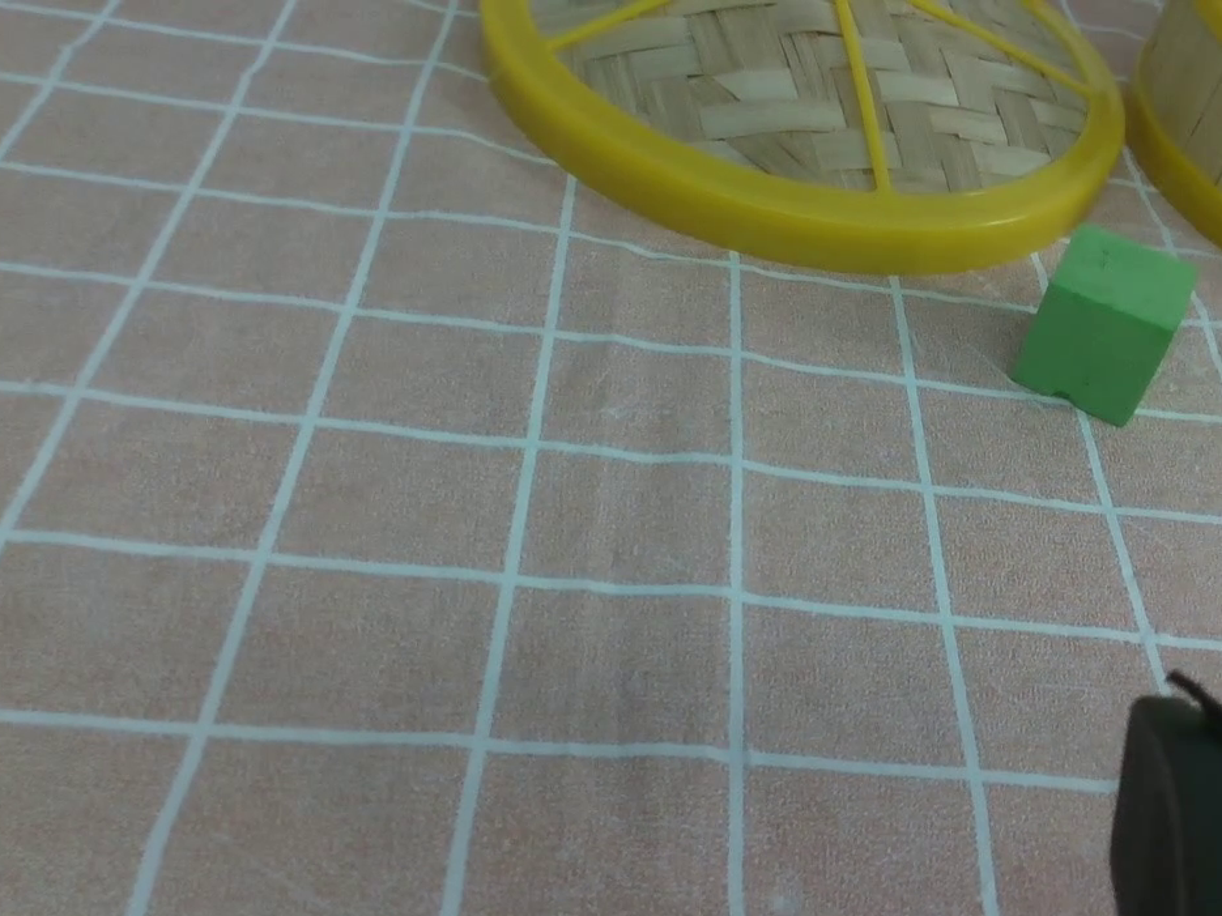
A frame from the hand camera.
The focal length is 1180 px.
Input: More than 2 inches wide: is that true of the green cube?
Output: nope
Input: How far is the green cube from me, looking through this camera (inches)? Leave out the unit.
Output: 11.0
